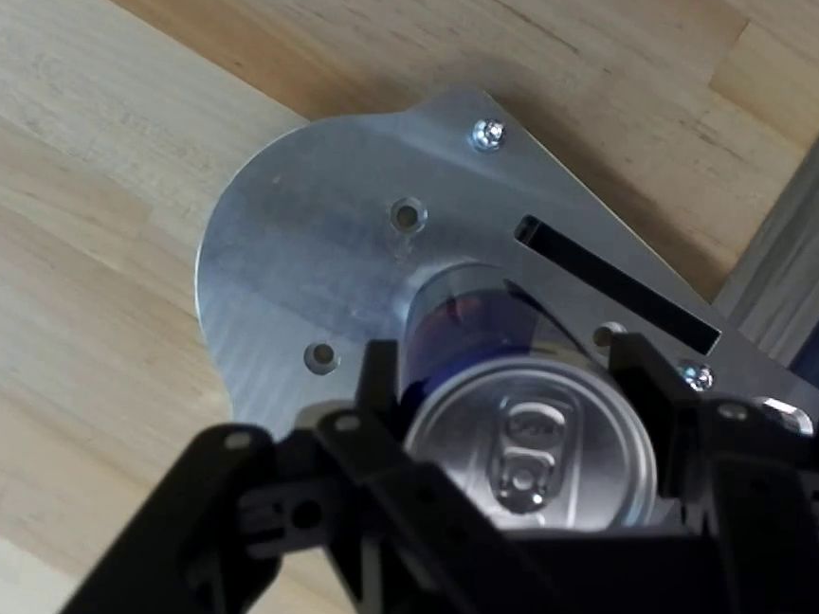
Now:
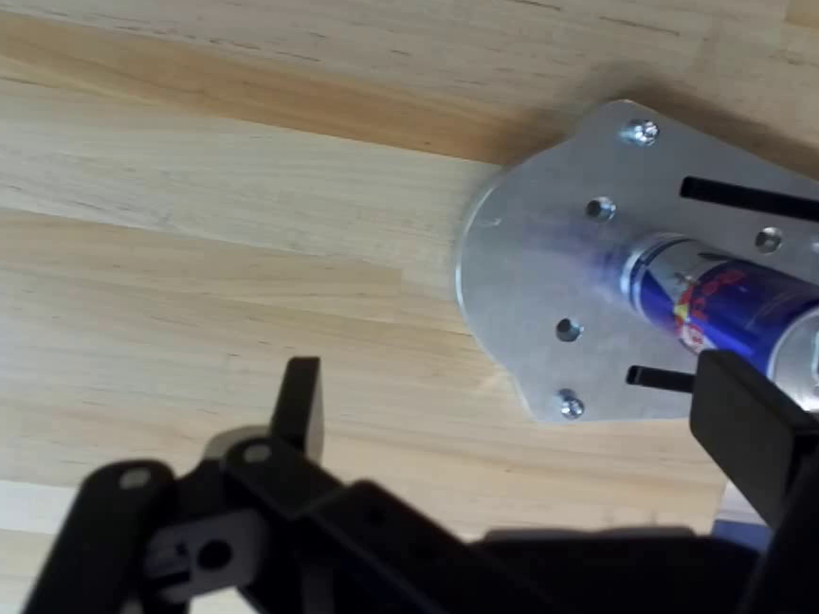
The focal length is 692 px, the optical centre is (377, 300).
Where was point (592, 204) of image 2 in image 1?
[404, 206]
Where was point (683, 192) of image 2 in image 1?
[520, 234]
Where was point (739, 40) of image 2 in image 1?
[647, 87]
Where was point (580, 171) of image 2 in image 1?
[399, 156]
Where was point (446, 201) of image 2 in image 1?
[236, 143]
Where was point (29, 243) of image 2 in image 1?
out of view
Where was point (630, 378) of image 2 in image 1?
hidden
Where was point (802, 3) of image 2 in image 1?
[733, 73]
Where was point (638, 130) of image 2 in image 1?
[481, 127]
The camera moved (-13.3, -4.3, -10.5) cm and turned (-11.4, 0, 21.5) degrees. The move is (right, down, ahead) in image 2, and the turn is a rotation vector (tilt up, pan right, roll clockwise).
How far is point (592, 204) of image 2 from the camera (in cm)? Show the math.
Same point in image 1: (404, 206)
Lens distortion: small
Corrected for the turn = (404, 206) rotated by (11.4, 0, -21.5) degrees = (341, 60)
Shift in x = 341 − 592 = -251 px
Pixels from centre = 341 − 377 = -36 px
Depth = (focal length × move right − pixels from centre × move ahead) ÷ shift = (692 × (-13.3) − (-36) × (-10.5)) ÷ (-251) = (-9203.6 − 378) ÷ (-251) = -9581.6 ÷ (-251) = 38.2 cm
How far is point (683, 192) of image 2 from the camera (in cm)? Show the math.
Same point in image 1: (520, 234)
Lens distortion: small
Corrected for the turn = (520, 234) rotated by (11.4, 0, -21.5) degrees = (465, 43)
Shift in x = 465 − 683 = -218 px
Pixels from centre = 465 − 377 = 88 px
Depth = (focal length × move right − pixels from centre × move ahead) ÷ shift = (692 × (-13.3) − 88 × (-10.5)) ÷ (-218) = (-9203.6 − (-924)) ÷ (-218) = -8279.6 ÷ (-218) = 38.0 cm
